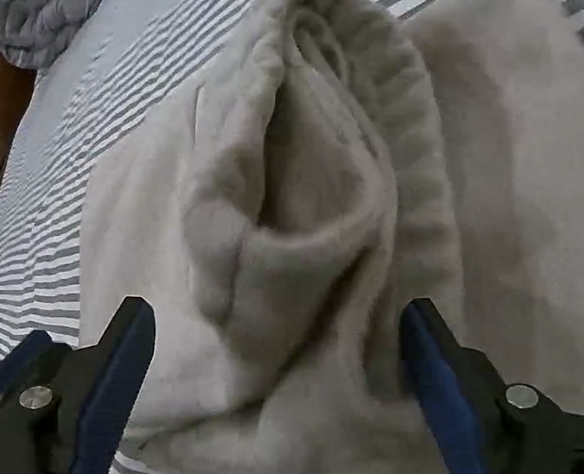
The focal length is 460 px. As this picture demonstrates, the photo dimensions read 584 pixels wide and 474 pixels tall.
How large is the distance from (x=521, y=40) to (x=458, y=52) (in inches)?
1.02

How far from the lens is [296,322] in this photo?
4.80 inches

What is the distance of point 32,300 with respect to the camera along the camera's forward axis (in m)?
0.52

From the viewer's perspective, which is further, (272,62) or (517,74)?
(517,74)

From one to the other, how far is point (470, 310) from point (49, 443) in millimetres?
121

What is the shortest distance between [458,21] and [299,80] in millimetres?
83

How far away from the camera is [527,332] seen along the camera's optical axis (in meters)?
0.12

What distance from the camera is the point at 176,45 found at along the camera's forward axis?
0.40m

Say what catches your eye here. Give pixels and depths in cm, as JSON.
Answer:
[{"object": "pants", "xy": [315, 188], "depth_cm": 11.8}]

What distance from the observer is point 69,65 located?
2.723 ft

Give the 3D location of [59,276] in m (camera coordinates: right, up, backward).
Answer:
(-0.254, -0.049, -0.457)

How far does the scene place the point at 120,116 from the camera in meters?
0.46

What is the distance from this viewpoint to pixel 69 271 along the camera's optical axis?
0.43 metres

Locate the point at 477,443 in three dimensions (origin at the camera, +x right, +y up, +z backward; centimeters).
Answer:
(3.3, -3.7, -7.0)

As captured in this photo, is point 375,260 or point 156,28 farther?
point 156,28

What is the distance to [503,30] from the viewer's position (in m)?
0.14

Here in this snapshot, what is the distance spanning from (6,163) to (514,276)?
53.82 inches

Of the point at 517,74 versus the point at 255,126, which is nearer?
the point at 255,126
